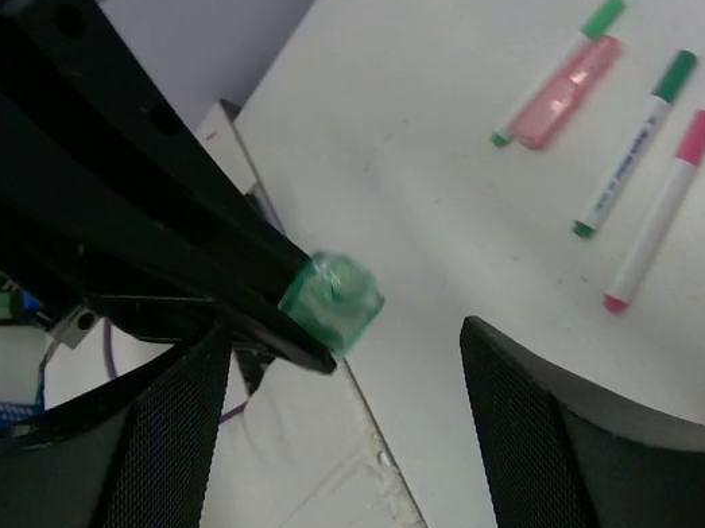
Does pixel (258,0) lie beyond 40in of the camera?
No.
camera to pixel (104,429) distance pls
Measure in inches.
Seen from the camera, pixel (104,429) lies at a depth of 3.0in.
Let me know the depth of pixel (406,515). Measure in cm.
In camera coordinates, pixel (406,515) has a depth of 37.2cm.
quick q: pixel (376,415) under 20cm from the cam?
No.
